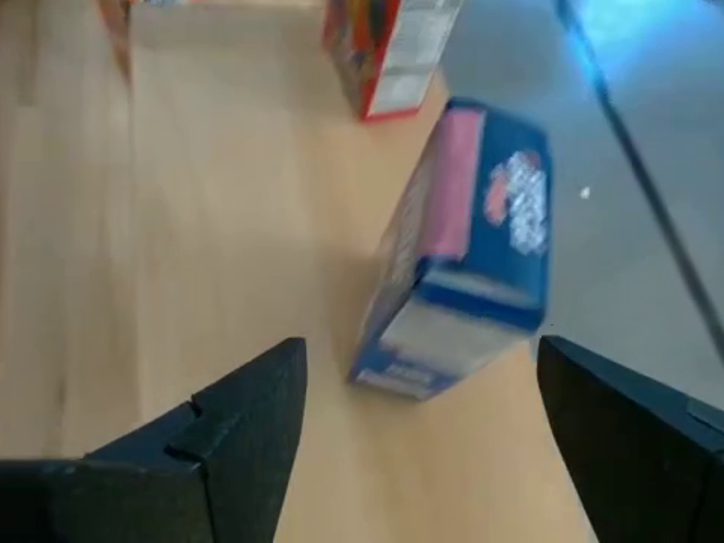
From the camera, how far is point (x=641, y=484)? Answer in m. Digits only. 0.068
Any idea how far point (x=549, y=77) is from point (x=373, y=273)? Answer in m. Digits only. 1.921
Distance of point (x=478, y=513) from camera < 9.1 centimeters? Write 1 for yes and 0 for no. 0
